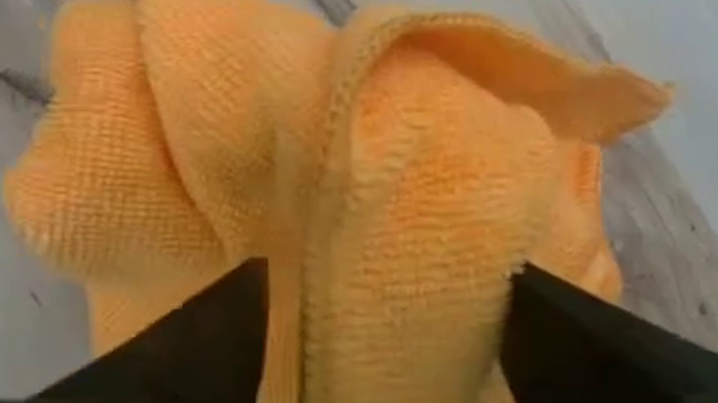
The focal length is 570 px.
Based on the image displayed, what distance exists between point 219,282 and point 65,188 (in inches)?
1.53

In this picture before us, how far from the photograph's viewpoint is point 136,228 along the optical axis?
0.107 metres

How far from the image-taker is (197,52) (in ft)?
0.339

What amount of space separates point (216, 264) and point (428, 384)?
0.156ft

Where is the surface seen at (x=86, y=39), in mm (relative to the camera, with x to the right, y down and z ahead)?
(-56, -33, 110)

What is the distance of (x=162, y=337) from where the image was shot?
0.070m

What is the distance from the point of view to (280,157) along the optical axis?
10.1 centimetres

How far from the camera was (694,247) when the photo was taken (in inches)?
7.32

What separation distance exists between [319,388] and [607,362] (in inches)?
1.82

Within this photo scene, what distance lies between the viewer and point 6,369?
6.05 inches

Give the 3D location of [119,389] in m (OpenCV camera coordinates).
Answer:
(-0.025, 0.019, 0.057)

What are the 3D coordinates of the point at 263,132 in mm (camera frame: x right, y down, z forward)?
(-18, -12, 101)

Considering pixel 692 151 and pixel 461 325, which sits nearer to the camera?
pixel 461 325

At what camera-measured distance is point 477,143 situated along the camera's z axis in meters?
0.101

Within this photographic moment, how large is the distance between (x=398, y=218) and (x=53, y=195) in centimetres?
6.5

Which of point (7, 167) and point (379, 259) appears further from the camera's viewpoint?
point (7, 167)

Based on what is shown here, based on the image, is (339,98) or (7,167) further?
(7,167)

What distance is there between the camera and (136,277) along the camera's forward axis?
4.55 inches

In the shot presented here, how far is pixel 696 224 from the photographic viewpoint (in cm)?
18.6

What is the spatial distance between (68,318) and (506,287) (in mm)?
123

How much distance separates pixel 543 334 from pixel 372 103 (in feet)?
0.150
